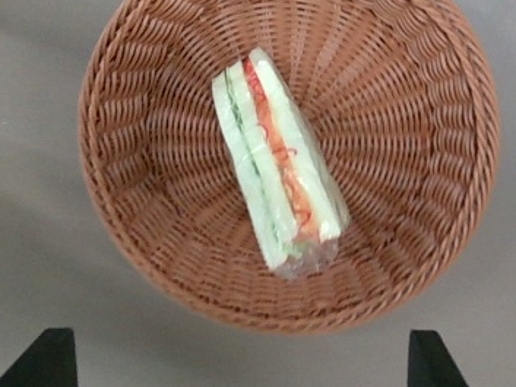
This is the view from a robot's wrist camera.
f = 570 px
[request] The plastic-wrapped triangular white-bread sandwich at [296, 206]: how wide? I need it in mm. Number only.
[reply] 55
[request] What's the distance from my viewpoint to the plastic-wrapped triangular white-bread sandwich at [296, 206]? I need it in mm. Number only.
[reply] 341
